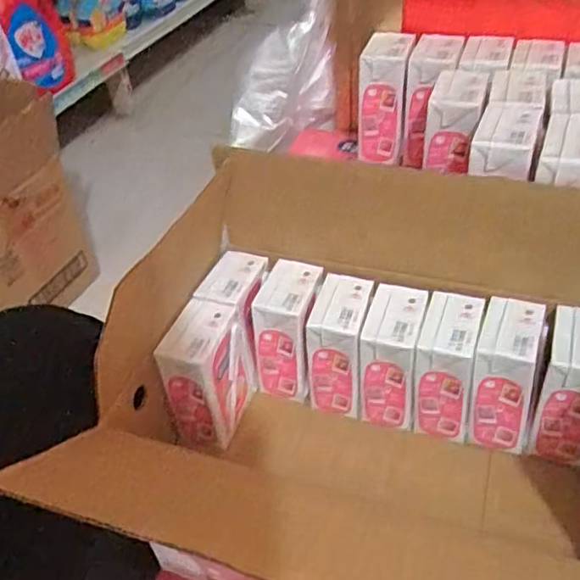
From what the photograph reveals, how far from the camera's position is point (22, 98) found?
1084 millimetres

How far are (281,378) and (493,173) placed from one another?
243 mm

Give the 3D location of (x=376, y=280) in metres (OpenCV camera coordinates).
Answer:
(0.072, -0.008, 0.515)

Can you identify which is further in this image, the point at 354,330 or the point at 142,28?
the point at 142,28

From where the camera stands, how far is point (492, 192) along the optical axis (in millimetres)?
436

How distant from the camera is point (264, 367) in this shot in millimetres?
536

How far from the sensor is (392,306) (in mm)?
488

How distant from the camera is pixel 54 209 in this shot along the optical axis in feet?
3.673

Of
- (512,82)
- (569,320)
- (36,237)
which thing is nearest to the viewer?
(569,320)

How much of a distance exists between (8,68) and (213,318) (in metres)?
1.121

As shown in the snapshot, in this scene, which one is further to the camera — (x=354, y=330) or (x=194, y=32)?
(x=194, y=32)

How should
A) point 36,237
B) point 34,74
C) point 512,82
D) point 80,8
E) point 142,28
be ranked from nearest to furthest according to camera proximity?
point 512,82, point 36,237, point 34,74, point 80,8, point 142,28

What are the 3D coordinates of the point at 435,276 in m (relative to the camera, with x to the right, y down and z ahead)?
(0.119, -0.011, 0.504)

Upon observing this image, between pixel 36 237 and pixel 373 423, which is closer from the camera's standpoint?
pixel 373 423

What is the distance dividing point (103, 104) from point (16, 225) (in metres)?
0.745

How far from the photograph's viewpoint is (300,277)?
51.6 cm

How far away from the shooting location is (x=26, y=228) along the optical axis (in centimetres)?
107.7

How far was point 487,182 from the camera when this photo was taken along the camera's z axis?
43.2cm

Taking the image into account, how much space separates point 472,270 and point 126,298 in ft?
0.880

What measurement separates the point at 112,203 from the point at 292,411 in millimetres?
1409

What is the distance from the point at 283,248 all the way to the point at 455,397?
7.34 inches

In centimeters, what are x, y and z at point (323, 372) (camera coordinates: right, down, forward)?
(2.8, 6.9, 51.2)

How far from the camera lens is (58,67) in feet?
4.882
